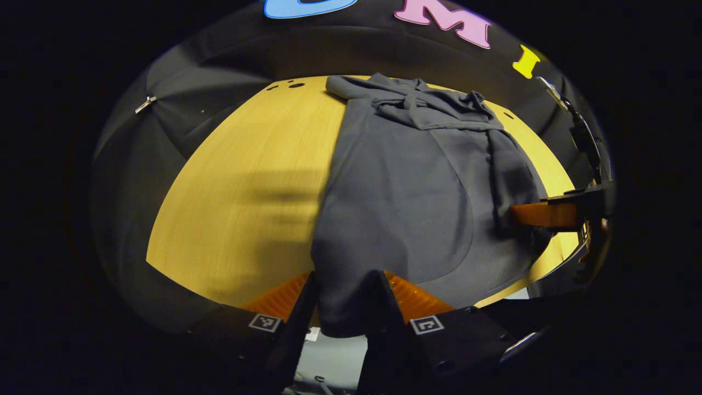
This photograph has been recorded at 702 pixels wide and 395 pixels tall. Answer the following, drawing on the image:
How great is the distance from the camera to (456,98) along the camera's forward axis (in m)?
0.313

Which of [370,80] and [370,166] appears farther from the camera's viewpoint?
[370,80]

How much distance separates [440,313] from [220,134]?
469 mm

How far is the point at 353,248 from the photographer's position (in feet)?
0.470

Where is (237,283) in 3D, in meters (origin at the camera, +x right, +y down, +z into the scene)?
(-0.110, 0.090, 0.126)

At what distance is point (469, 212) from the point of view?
0.543 ft

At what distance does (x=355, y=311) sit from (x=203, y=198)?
0.803 ft

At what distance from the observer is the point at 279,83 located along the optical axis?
0.499 m

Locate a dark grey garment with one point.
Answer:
(406, 181)

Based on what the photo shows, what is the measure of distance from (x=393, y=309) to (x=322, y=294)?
2.53 inches

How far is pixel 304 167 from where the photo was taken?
8.38 inches

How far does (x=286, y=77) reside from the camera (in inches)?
19.63

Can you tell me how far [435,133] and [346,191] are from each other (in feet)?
0.662

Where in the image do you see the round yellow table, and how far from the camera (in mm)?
(247, 175), 206 mm

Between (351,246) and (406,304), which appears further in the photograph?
(351,246)

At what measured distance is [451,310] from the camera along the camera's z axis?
6.1 centimetres

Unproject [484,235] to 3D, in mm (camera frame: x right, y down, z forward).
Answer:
(147, 42, 148)

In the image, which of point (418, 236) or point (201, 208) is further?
point (201, 208)

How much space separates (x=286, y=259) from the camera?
145mm
